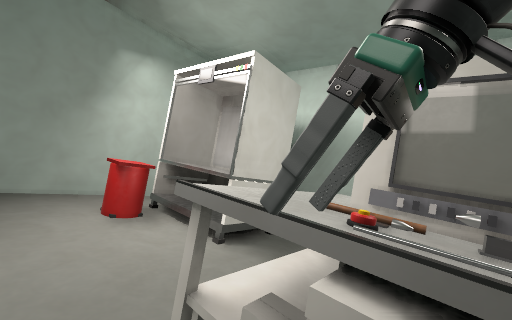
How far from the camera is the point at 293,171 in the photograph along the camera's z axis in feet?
0.552

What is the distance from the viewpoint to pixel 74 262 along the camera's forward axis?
1.650 metres

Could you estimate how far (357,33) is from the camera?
10.619 feet

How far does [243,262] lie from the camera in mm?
2170

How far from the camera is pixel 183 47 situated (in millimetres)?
4585

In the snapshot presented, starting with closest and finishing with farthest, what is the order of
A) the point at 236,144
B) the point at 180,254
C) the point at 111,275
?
the point at 111,275
the point at 180,254
the point at 236,144

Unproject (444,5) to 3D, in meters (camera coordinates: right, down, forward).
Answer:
(0.117, -0.096, 0.143)

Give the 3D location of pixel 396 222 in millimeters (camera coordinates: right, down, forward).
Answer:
(560, 249, 920)

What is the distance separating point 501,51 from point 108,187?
3329 millimetres

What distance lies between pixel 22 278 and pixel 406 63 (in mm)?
2077

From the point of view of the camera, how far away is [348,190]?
12.305ft

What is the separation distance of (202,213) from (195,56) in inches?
178.89

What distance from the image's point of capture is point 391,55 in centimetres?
15.1

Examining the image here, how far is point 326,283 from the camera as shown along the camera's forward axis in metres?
0.607

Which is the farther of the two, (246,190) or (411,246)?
(246,190)

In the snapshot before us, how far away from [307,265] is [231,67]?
2.469 metres

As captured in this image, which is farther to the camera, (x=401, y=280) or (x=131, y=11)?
(x=131, y=11)

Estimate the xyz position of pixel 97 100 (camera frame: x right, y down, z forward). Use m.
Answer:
(-2.478, -0.930, 3.609)

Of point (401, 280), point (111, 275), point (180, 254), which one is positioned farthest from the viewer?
point (180, 254)

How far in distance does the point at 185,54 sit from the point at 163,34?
1.703 feet

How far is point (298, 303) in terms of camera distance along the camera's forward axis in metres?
1.169

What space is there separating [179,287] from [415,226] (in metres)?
1.063

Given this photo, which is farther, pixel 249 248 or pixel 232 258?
pixel 249 248
